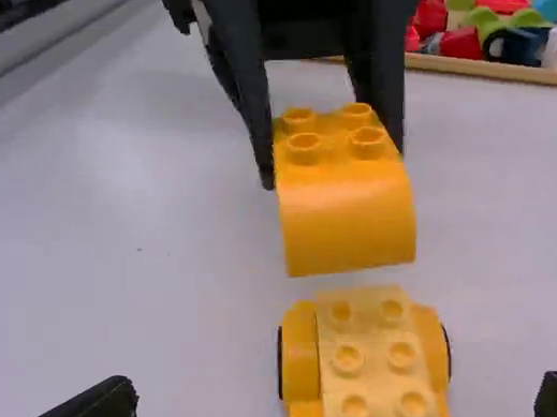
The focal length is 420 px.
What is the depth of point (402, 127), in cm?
12.4
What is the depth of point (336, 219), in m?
0.097
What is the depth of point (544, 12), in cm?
48.5
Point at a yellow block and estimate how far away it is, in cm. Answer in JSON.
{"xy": [348, 211], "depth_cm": 9.7}
